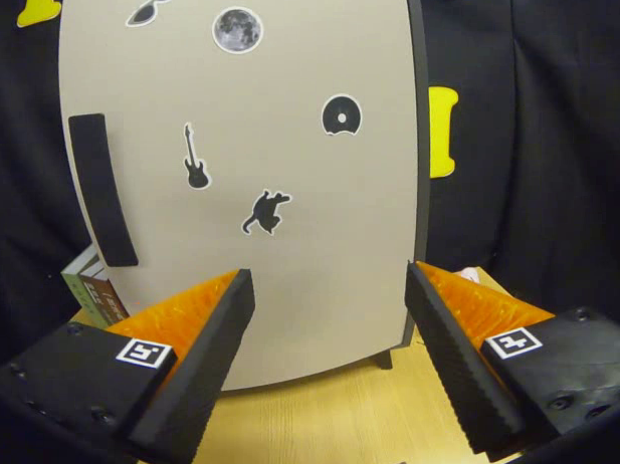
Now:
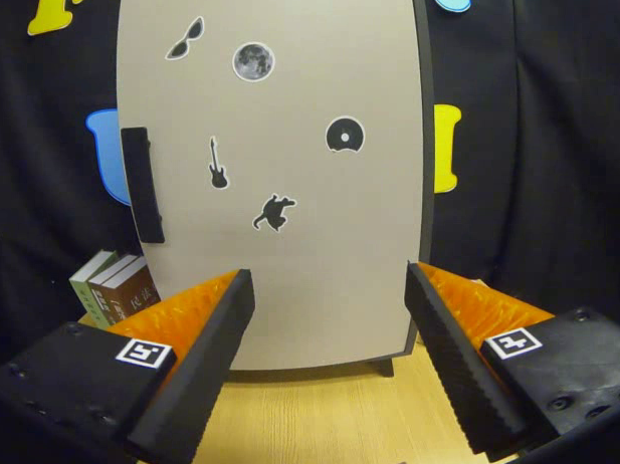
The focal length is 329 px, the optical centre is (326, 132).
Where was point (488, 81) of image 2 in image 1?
[485, 65]
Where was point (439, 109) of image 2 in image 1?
[435, 92]
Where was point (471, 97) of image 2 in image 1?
[468, 81]
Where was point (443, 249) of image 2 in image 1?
[440, 236]
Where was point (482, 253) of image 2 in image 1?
[481, 240]
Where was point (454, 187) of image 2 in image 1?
[451, 172]
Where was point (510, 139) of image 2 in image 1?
[508, 124]
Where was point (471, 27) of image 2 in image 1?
[467, 10]
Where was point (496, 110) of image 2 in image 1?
[494, 95]
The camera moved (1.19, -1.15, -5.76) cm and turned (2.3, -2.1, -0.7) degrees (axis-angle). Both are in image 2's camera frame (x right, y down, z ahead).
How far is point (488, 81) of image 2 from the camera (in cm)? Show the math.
Match in image 1: (485, 65)
Lens distortion: too large to triangulate
Depth by eye: about 121.4 cm
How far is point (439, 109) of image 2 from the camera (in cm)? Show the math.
Match in image 1: (435, 92)
Lens distortion: too large to triangulate
Depth by eye: about 118.4 cm
